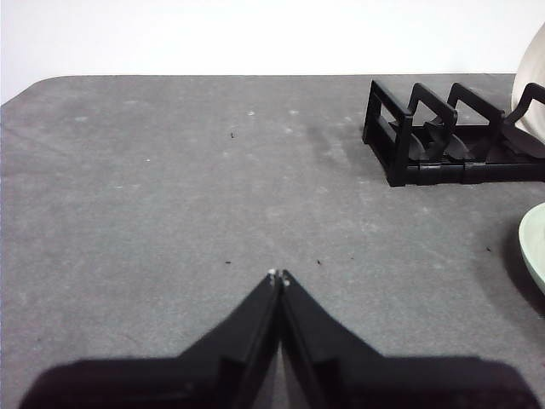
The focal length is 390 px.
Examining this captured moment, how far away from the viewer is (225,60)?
28.74 inches

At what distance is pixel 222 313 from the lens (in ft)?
0.873

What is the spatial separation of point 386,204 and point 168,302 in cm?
22.4

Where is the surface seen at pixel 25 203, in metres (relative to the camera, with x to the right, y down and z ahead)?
(-0.239, -0.002, 0.366)

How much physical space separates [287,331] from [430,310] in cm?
20.3

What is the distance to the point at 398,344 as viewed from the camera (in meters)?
0.249

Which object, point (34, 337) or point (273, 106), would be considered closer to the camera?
point (34, 337)

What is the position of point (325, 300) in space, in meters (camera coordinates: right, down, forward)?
(0.034, 0.068, 0.278)

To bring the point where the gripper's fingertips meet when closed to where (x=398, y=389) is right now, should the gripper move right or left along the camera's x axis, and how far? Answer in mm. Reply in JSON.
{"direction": "right", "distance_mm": 16}

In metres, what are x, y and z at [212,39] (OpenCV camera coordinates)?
(-0.121, -0.302, 0.708)

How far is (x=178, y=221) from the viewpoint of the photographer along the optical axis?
1.147 ft

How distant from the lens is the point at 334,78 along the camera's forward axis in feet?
2.395

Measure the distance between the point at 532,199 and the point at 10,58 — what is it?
83.4cm

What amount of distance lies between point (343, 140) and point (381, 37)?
1.145 ft

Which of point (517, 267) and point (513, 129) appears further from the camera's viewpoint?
point (513, 129)

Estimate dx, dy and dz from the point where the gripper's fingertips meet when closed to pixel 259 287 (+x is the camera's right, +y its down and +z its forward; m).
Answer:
(-0.006, -0.002, -0.018)

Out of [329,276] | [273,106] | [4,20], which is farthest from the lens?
[4,20]

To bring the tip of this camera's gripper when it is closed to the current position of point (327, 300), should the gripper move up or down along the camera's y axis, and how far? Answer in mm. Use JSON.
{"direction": "down", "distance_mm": 42}

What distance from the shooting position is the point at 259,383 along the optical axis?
9.1cm

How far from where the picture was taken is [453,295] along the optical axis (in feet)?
0.936

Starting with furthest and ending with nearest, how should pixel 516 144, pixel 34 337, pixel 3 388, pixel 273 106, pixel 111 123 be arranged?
1. pixel 273 106
2. pixel 111 123
3. pixel 516 144
4. pixel 34 337
5. pixel 3 388

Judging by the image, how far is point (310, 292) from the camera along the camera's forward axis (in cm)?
28.4

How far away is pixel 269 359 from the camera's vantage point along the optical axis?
0.346ft

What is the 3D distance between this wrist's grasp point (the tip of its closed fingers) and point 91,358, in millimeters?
167

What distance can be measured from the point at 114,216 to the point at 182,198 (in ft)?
0.210

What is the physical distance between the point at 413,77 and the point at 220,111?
1.306 feet

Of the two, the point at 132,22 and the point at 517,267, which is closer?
the point at 517,267
